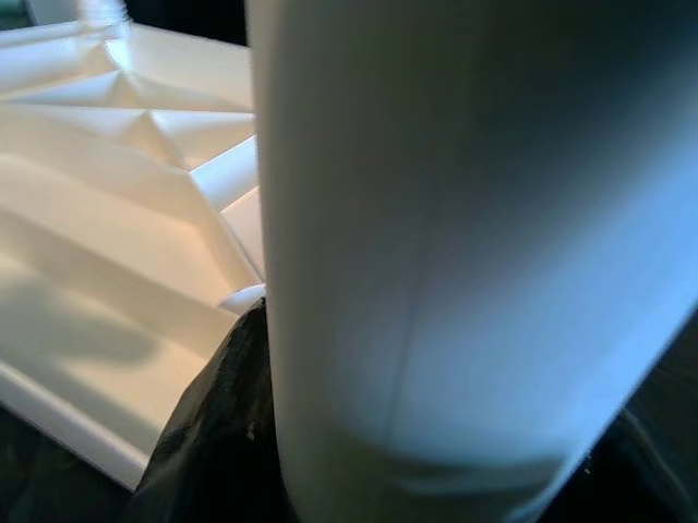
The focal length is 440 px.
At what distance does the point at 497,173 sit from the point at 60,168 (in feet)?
0.873

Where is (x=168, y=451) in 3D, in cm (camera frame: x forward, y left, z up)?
(5.8, 2.3, -2.6)

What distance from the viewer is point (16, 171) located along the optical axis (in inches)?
9.29

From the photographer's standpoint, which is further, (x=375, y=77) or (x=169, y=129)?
(x=169, y=129)

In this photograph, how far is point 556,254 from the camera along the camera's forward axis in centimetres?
4.4

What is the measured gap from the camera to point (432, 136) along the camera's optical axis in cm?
4.0

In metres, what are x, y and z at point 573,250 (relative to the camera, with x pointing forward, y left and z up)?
(0.044, -0.023, 0.001)

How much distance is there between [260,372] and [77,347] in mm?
140

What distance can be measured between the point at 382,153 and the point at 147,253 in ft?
0.613

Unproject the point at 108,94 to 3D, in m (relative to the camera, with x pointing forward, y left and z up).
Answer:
(0.325, 0.176, 0.118)

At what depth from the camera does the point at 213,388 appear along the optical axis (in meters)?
0.061

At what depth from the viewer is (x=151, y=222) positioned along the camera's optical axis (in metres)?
0.216

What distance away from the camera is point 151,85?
1.108ft

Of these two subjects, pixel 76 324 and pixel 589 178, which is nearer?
pixel 589 178

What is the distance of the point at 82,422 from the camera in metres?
0.139

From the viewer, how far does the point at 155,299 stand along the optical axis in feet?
0.615

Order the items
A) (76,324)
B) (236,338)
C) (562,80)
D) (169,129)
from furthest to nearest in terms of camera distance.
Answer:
(169,129), (76,324), (236,338), (562,80)

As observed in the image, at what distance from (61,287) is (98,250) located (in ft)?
0.075

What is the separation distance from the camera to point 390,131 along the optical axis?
0.041 meters

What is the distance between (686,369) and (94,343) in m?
0.184

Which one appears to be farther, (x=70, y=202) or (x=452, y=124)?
(x=70, y=202)

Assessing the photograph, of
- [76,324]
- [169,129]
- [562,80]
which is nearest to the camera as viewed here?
[562,80]

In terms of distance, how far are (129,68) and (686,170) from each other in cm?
41.4
